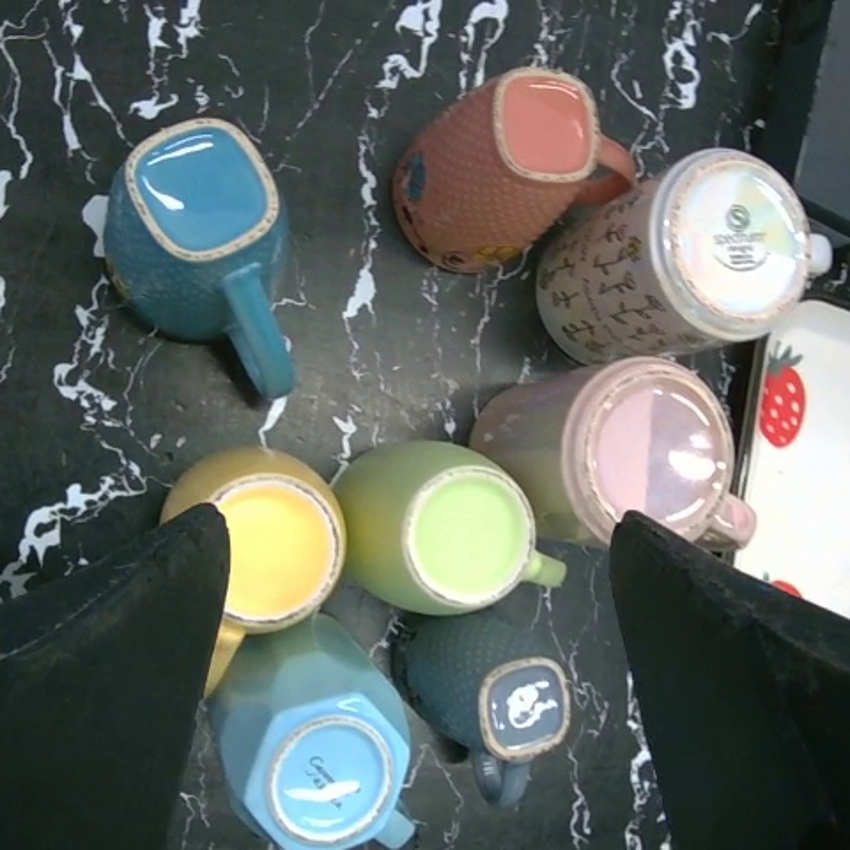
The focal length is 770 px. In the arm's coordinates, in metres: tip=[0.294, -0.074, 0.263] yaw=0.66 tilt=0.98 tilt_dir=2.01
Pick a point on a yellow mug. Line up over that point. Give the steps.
Yellow mug: pixel (259, 542)
Going straight down, the gripper lands at: (298, 503)
Offset right in the image ≈ -0.014 m
Offset up in the image ≈ -0.015 m
Image right, in the arm's axes = (cos(yaw), sin(yaw)) = (cos(0.66), sin(0.66)) = (0.790, 0.613)
Image up, in the arm's axes = (-sin(yaw), cos(yaw)) = (-0.613, 0.790)
Move = offset right × image right + offset up × image up = -0.014 × (0.790, 0.613) + (-0.015) × (-0.613, 0.790) = (-0.002, -0.020) m
Goal = tip + move = (0.294, -0.074) + (-0.002, -0.020) = (0.292, -0.094) m
Length of the move = √((-0.002)² + (-0.020)²) = 0.02010 m
Lined up already (within 0.02 m)? 0.02010 ≥ 0.02, so no
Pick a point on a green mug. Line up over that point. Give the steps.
Green mug: pixel (445, 532)
Going straight down, the gripper lands at: (298, 503)
Offset right in the image ≈ 0.058 m
Offset up in the image ≈ -0.011 m
Image right, in the arm's axes = (cos(yaw), sin(yaw)) = (cos(0.66), sin(0.66)) = (0.790, 0.613)
Image up, in the arm's axes = (-sin(yaw), cos(yaw)) = (-0.613, 0.790)
Move = offset right × image right + offset up × image up = 0.058 × (0.790, 0.613) + (-0.011) × (-0.613, 0.790) = (0.053, 0.027) m
Goal = tip + move = (0.294, -0.074) + (0.053, 0.027) = (0.347, -0.047) m
Length of the move = √(0.053² + 0.027²) = 0.059 m
Lined up already (within 0.02 m)? 0.059 ≥ 0.02, so no
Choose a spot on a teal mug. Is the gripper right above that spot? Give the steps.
Teal mug: pixel (195, 222)
Going straight down, the gripper lands at: (298, 503)
Offset right in the image ≈ -0.040 m
Offset up in the image ≈ 0.102 m
Image right, in the arm's axes = (cos(yaw), sin(yaw)) = (cos(0.66), sin(0.66)) = (0.790, 0.613)
Image up, in the arm's axes = (-sin(yaw), cos(yaw)) = (-0.613, 0.790)
Move = offset right × image right + offset up × image up = -0.040 × (0.790, 0.613) + 0.102 × (-0.613, 0.790) = (-0.094, 0.056) m
Goal = tip + move = (0.294, -0.074) + (-0.094, 0.056) = (0.200, -0.018) m
Length of the move = √((-0.094)² + 0.056²) = 0.109 m
Lined up (within 0.02 m)? 0.109 ≥ 0.02, so no
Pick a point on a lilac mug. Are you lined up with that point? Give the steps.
Lilac mug: pixel (633, 454)
Going straight down, the gripper lands at: (298, 503)
Offset right in the image ≈ 0.134 m
Offset up in the image ≈ 0.020 m
Image right, in the arm's axes = (cos(yaw), sin(yaw)) = (cos(0.66), sin(0.66)) = (0.790, 0.613)
Image up, in the arm's axes = (-sin(yaw), cos(yaw)) = (-0.613, 0.790)
Move = offset right × image right + offset up × image up = 0.134 × (0.790, 0.613) + 0.020 × (-0.613, 0.790) = (0.094, 0.098) m
Goal = tip + move = (0.294, -0.074) + (0.094, 0.098) = (0.388, 0.024) m
Length of the move = √(0.094² + 0.098²) = 0.136 m
Lined up (within 0.02 m)? 0.136 ≥ 0.02, so no
